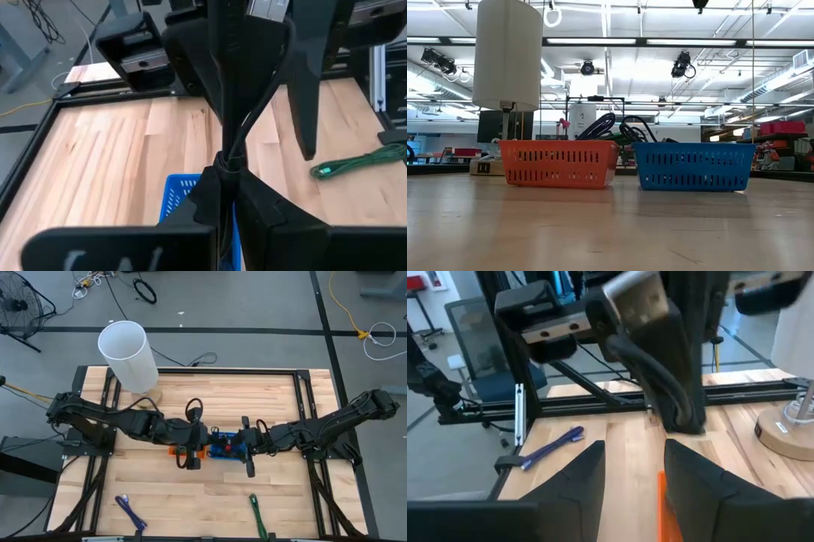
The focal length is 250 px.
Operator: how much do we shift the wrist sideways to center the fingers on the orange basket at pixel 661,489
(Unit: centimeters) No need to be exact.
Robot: 6 right
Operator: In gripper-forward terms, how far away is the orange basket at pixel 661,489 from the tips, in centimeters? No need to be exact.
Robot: 21
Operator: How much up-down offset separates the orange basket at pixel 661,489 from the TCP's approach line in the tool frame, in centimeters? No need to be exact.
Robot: 19 down
